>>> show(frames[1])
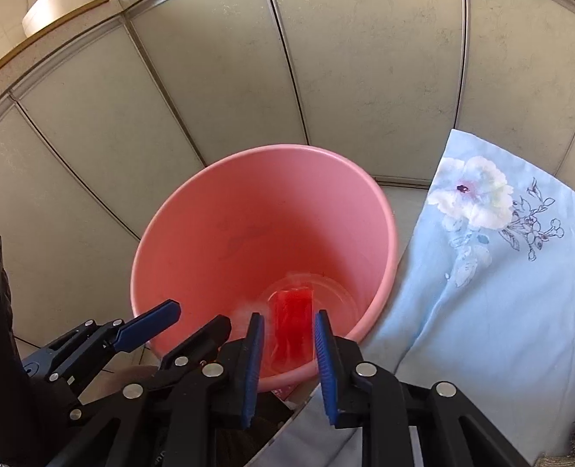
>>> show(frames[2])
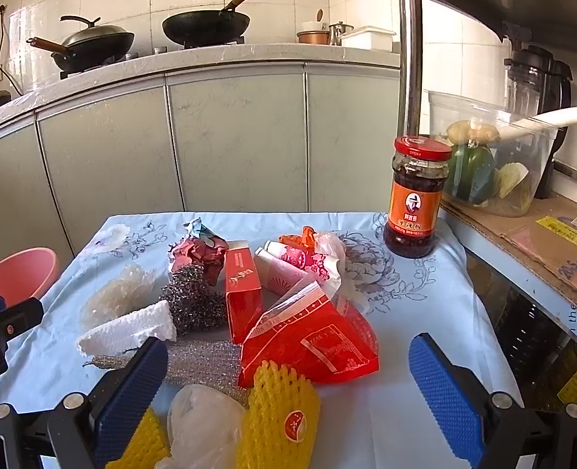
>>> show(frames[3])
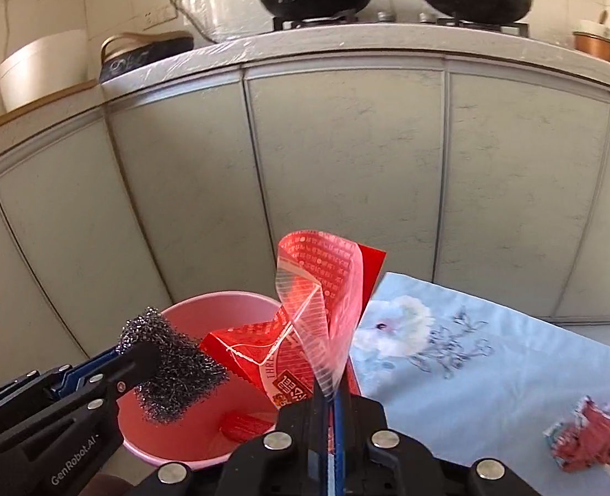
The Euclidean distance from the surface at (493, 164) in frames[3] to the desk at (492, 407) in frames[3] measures 0.543 metres.
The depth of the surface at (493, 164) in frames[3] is 0.612 metres.
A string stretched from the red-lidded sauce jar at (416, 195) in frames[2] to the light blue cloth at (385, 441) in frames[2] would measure 0.242 metres.
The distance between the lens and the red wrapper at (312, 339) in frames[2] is 0.192 metres.
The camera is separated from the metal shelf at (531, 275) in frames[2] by 0.269 metres.
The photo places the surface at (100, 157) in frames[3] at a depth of 0.704 metres.
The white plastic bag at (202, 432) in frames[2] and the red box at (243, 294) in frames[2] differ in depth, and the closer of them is the white plastic bag.
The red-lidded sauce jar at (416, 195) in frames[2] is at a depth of 0.302 metres.
